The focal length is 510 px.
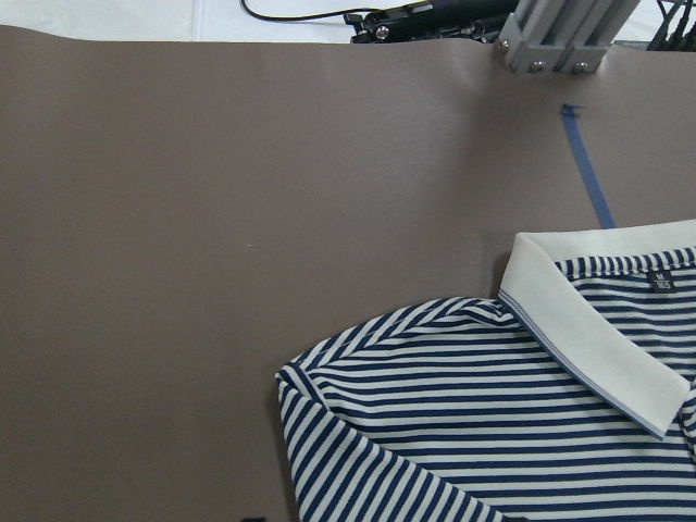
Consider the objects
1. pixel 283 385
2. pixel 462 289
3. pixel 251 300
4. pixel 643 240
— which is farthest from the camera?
pixel 643 240

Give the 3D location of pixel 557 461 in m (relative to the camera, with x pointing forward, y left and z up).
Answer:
(0.239, -0.099, -0.094)

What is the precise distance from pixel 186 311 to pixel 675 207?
0.993 feet

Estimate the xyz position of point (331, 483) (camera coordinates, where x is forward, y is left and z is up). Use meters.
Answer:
(0.213, 0.007, -0.093)

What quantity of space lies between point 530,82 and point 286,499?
30.2 cm

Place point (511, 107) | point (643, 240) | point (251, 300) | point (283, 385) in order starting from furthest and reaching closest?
point (511, 107), point (643, 240), point (251, 300), point (283, 385)

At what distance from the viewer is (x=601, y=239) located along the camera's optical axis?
0.291 meters

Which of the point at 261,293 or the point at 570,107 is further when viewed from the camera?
the point at 570,107

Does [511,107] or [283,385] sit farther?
[511,107]

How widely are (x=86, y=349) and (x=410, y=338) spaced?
153 mm

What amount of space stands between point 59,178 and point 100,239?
45 mm

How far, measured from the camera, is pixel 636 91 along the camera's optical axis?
36.1 centimetres

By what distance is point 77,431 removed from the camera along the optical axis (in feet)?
0.711

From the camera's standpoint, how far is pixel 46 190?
26.4 cm

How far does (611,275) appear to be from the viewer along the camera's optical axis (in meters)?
0.281

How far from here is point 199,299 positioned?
250mm

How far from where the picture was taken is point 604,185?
12.59 inches

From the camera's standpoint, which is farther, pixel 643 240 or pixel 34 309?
pixel 643 240

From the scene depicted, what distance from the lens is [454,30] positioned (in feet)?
1.490

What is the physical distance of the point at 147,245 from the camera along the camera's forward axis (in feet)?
0.848

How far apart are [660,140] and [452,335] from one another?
0.218 m

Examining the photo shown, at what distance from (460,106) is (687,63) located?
0.199 meters

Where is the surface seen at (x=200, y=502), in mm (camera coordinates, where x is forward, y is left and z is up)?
(212, 62, -100)
